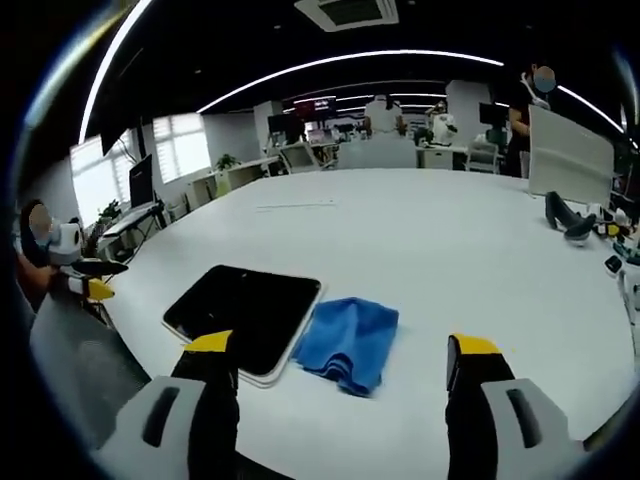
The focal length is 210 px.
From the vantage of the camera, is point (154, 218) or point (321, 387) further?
point (154, 218)

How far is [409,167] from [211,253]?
106.8cm

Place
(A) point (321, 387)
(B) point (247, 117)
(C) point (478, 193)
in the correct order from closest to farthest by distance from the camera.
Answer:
(A) point (321, 387) → (C) point (478, 193) → (B) point (247, 117)

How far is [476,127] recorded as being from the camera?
334.9 centimetres

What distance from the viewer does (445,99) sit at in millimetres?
3772

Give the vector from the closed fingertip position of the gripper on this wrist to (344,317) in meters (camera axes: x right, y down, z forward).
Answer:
(0.002, 0.022, 0.084)

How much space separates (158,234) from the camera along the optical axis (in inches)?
25.39

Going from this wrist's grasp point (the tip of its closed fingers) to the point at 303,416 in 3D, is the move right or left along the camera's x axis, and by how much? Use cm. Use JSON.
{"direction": "left", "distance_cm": 3.5}

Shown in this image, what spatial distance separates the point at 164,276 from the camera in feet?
1.15

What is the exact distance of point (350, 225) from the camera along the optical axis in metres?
0.46

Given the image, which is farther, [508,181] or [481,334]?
[508,181]

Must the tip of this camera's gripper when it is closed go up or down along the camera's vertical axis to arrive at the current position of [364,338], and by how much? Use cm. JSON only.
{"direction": "down", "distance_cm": 3.5}

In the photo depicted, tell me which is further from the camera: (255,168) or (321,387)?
(255,168)

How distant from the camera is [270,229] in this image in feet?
1.62

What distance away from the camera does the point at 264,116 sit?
493.6cm

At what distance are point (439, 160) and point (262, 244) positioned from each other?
271.3 cm

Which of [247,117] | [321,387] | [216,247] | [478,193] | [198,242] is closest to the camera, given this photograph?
[321,387]

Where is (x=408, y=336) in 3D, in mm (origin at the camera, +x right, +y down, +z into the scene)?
(79, 97, 194)

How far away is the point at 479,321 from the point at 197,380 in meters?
0.26

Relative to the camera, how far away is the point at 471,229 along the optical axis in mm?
376

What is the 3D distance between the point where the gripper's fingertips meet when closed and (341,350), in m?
0.06

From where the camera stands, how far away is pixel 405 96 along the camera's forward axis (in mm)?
4309

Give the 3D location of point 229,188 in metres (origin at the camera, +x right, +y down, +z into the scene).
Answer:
(-1.992, -1.073, 3.641)

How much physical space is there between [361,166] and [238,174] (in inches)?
136.20

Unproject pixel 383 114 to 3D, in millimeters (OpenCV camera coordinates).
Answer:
(552, -1395, 1915)

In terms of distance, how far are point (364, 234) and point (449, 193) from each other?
39.9cm

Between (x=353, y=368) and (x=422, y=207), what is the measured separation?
18.31 inches
